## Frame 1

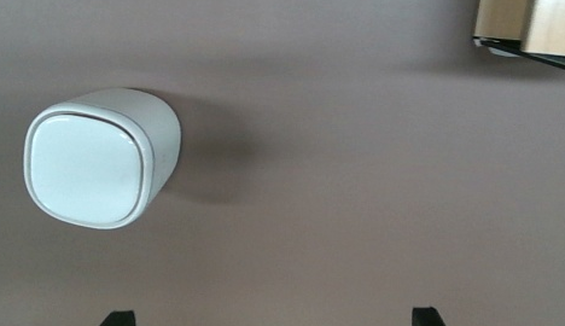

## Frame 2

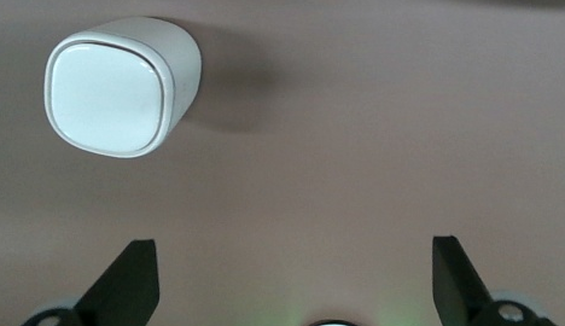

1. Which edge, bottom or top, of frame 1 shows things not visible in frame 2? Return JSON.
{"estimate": "top"}
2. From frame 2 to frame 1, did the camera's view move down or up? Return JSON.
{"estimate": "up"}
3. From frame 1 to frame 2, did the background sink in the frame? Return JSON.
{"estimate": "no"}
